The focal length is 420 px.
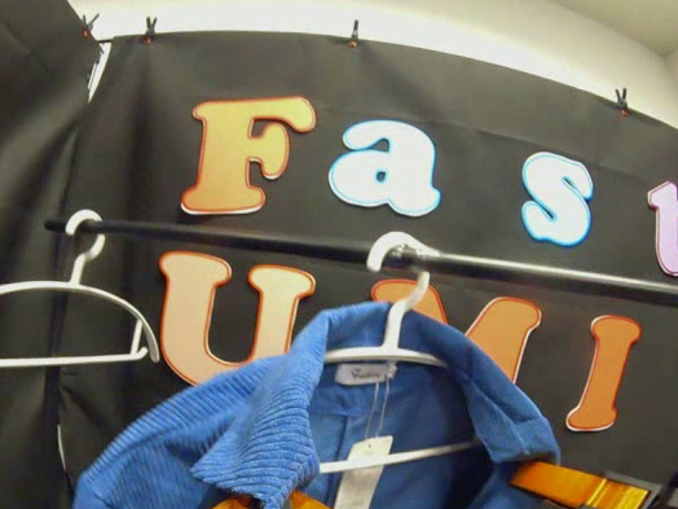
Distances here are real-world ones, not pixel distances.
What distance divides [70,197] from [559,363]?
3.872 ft

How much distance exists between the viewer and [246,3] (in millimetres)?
1004

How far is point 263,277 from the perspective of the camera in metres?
0.78

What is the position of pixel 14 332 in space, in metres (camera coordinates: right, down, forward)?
(-0.652, 0.168, 0.636)

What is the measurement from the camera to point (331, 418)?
27.3 centimetres

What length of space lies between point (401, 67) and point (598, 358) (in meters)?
0.88

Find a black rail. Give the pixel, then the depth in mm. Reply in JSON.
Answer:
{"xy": [563, 276], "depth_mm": 264}

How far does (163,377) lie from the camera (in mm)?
774

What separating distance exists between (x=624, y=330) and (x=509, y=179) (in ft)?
1.58

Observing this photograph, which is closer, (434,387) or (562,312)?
(434,387)

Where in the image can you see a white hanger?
(393,334)

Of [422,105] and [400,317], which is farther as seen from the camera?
[422,105]

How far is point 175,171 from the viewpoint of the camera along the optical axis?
0.82m

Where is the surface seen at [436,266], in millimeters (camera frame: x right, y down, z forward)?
(70, 9, 291)

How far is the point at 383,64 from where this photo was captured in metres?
0.91

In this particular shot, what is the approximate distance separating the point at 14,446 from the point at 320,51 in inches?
49.36

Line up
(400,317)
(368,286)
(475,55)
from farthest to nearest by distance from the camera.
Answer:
1. (475,55)
2. (368,286)
3. (400,317)

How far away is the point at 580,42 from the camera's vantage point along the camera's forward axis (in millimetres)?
959

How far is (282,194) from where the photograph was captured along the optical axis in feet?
2.68

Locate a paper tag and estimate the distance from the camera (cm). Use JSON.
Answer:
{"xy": [362, 481], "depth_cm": 27.4}

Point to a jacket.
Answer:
(280, 439)
